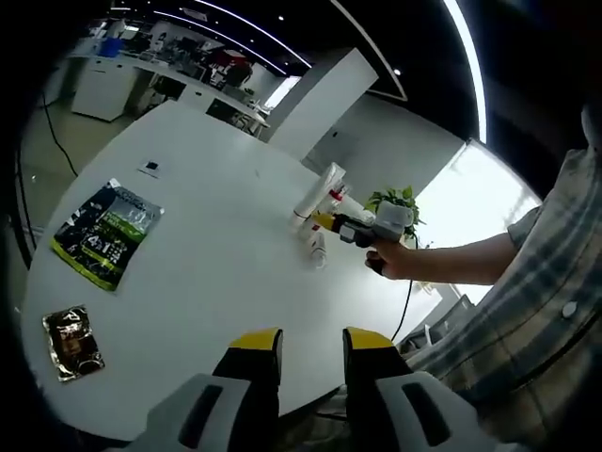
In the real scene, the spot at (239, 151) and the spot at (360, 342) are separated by 0.74m, point to point.
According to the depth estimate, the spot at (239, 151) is 0.66m from the camera.
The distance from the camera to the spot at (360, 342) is 0.08m.
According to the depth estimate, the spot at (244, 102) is 2.82m from the camera.
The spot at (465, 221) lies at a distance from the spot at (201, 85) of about 3.85m.
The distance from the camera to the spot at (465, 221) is 1.95m.
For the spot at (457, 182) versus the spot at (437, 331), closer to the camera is the spot at (437, 331).
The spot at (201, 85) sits 1.74m from the camera.
